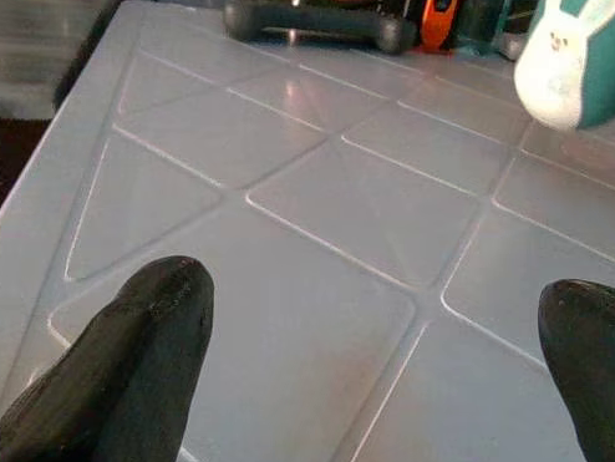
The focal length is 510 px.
Operator: Is point [614, 333] more in the foreground than point [107, 133]?
Robot: Yes
Operator: In this picture, how far from the camera is point [65, 70], in centimeters? A rough figure will do. Say it as you would aloud.
Robot: Thirty-six centimetres
Operator: So how far away from us is point [84, 67] in this picture, in centimeters? A rough figure will do. Say it as you would aloud.
Robot: Thirty-nine centimetres
Operator: In this picture, how far from the camera is point [473, 19], in centimeters? A rough figure will do. Say it as you would aloud.
Robot: Sixty centimetres
